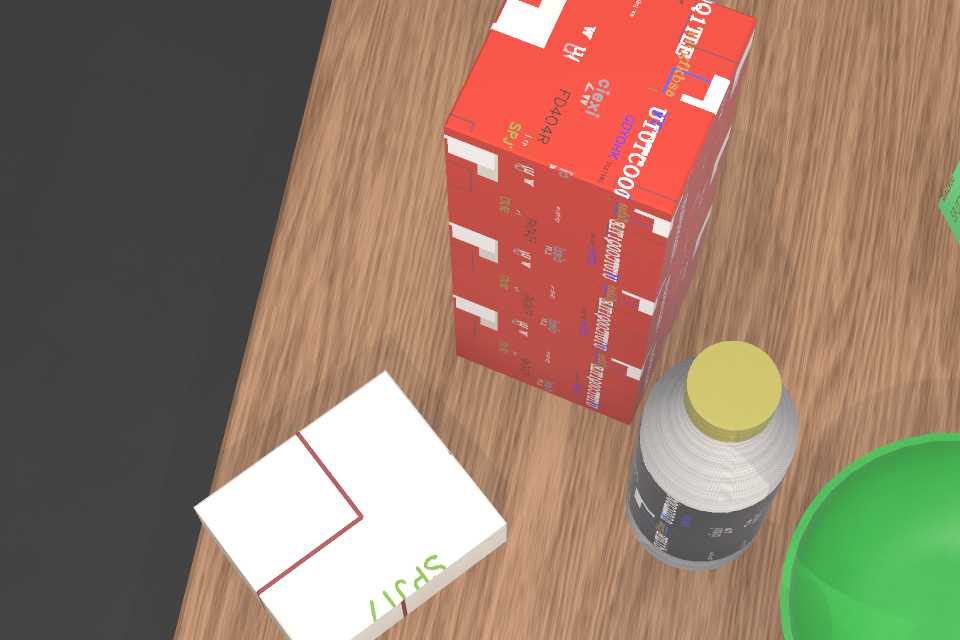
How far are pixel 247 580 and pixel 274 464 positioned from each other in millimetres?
44

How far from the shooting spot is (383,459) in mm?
770

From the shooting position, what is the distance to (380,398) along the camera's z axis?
2.553 ft

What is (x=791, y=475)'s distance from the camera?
0.795 m

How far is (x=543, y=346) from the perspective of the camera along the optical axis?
761 mm

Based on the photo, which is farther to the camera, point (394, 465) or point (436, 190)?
point (436, 190)

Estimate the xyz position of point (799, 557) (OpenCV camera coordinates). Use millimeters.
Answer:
(116, 86, 755)

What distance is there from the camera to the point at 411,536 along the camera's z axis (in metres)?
0.760

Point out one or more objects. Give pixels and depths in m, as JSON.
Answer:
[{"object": "box", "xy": [587, 186], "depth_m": 0.616}]

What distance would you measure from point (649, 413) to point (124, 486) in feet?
2.677

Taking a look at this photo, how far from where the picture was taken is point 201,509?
0.764 metres

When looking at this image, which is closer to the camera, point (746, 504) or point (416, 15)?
point (746, 504)

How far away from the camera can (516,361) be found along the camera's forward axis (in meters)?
0.789

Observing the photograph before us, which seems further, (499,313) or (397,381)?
(397,381)

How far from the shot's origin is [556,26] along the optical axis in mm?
630

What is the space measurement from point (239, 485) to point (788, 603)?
0.204m

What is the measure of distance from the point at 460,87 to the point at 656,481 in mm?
221

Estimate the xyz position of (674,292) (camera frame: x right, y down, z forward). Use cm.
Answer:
(7.0, -1.0, 75.0)
